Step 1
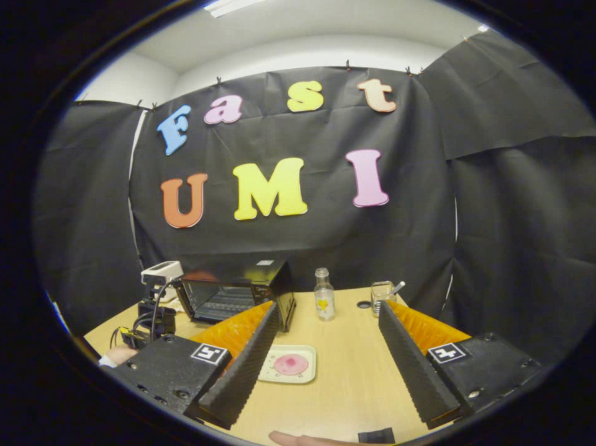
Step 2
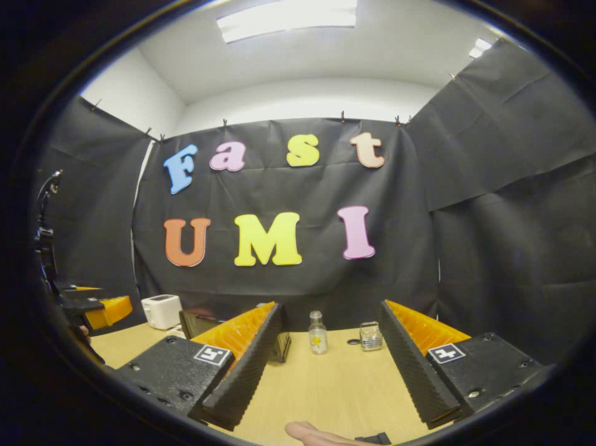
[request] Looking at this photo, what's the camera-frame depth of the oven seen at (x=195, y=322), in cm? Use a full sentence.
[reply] The distance from the camera to the oven seen at (x=195, y=322) is 55.8cm.
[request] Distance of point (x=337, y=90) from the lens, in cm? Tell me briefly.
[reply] The range from the camera to point (x=337, y=90) is 161.7cm.
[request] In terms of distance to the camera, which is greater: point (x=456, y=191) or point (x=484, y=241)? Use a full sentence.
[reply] Comparing how far point (x=456, y=191) and point (x=484, y=241) are from the camera, the farther is point (x=456, y=191).
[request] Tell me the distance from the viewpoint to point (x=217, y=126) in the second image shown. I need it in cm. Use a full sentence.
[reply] The picture puts point (x=217, y=126) in the second image shown at a depth of 129.7cm.
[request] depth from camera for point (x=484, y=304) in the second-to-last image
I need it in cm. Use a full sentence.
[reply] Seen from the camera, point (x=484, y=304) in the second-to-last image lies at a depth of 47.8cm.
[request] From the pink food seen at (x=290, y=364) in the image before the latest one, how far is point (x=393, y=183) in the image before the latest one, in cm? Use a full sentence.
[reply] The 3D distance between the pink food seen at (x=290, y=364) in the image before the latest one and point (x=393, y=183) in the image before the latest one comes to 89.8cm.
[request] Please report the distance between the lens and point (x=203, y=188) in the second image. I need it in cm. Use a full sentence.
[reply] Measured from the camera, point (x=203, y=188) in the second image is 111.7cm away.
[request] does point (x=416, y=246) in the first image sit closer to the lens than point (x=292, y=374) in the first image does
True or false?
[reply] False
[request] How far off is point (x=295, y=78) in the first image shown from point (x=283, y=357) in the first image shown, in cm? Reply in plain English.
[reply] Straight-line distance, point (x=283, y=357) in the first image shown to point (x=295, y=78) in the first image shown: 145.8cm.
